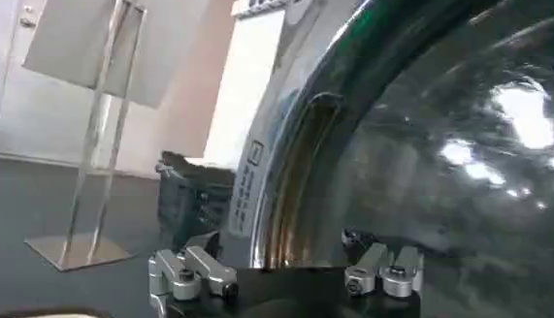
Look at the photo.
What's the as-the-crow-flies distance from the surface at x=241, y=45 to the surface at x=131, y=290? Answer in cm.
about 152.8 cm
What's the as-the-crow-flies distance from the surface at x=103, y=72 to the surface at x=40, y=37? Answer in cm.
about 22.0 cm
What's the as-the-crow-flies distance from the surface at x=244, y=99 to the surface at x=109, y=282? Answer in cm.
about 123.7 cm
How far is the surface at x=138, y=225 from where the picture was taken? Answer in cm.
about 177.7 cm
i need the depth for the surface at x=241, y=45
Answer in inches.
about 79.8 in
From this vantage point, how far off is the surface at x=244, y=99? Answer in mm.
about 1959 mm
